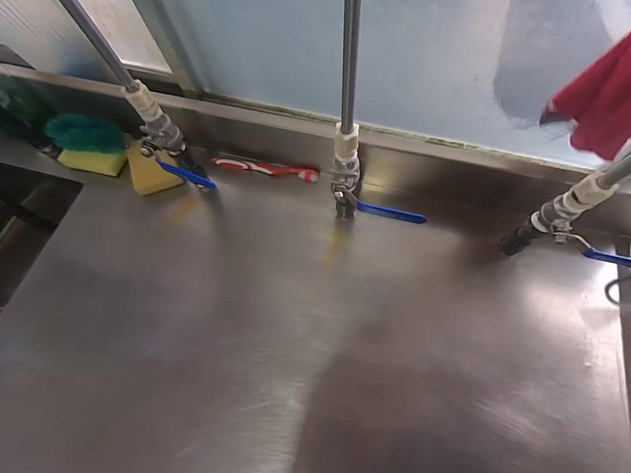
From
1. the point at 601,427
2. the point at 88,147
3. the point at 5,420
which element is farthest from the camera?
the point at 88,147

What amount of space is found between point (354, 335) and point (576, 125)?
0.40 m

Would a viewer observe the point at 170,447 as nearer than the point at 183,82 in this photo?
Yes

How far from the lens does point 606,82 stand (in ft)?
1.10

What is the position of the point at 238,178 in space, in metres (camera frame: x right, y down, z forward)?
(-0.134, -0.103, 0.580)

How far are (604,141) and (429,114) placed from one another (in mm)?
226

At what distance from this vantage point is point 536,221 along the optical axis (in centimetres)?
38.5

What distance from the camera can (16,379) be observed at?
0.49m

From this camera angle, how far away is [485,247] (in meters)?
0.50

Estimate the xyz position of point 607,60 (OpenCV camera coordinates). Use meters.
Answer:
(0.310, -0.186, 0.327)

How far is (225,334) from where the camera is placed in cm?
48.6

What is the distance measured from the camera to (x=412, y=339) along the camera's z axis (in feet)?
1.51

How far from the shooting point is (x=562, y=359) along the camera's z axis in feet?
1.38

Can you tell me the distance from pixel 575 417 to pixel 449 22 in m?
0.50

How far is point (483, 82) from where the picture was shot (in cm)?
40.9

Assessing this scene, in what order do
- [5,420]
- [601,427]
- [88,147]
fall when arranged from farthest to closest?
[88,147], [5,420], [601,427]

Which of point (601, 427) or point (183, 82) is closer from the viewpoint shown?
point (601, 427)

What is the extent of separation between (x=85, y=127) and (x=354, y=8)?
52.4 cm

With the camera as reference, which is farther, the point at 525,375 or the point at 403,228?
the point at 403,228

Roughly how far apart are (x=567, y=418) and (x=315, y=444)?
1.032 ft

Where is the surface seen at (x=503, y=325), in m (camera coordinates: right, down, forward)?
(0.261, 0.123, 0.447)

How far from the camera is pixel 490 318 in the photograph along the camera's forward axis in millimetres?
455

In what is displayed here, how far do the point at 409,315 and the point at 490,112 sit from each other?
31.1 centimetres
